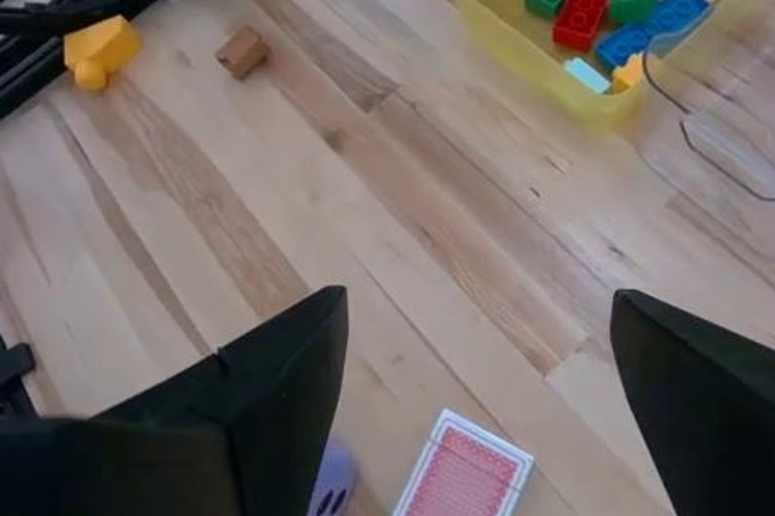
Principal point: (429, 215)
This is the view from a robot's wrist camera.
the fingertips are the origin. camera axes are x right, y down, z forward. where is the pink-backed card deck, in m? [0.017, 0.148, 0.252]
